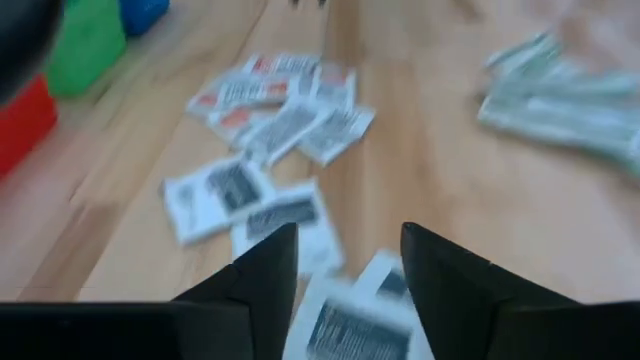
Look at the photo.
Tell me the sideways distance I'd have to cover to line up with the white paper packet located at column 325, row 143. Answer in inches.
0.3 to the left
According to the camera on the gripper, do we move up or down to point at the red bin located at column 30, row 115?
up
how much up/down does the arm need to go, in the gripper's frame, to face the white paper packet located at column 325, row 143 straight on
Answer in inches.
0.3 up
What lateral offset do the fingertips have to make up to be aligned with the red bin located at column 30, row 115? Answer in inches.
7.9 to the left
how far do I still have to push forward to be even with the red bin located at column 30, row 115
Answer in inches. Leave out the unit.
4.5
